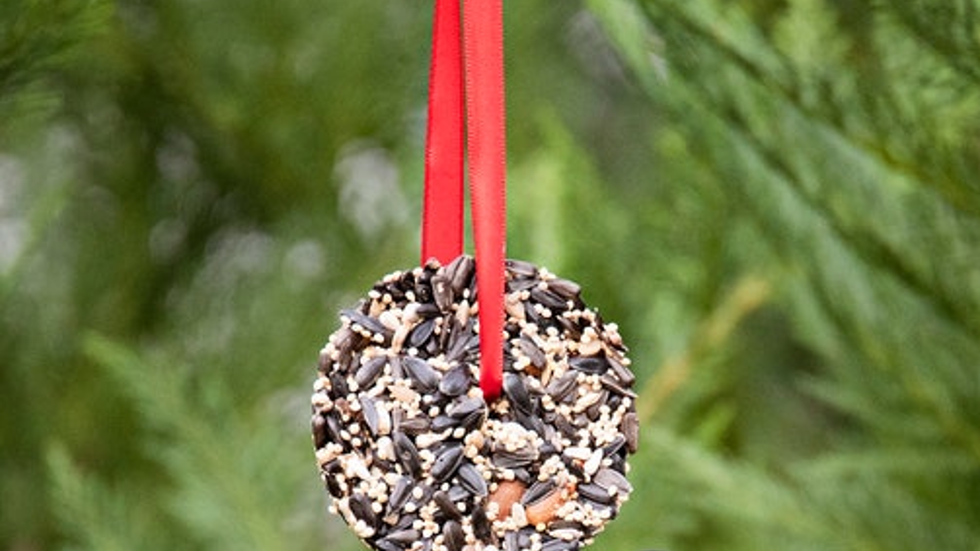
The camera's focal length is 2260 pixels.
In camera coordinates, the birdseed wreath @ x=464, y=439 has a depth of six hundred forty-six millimetres.
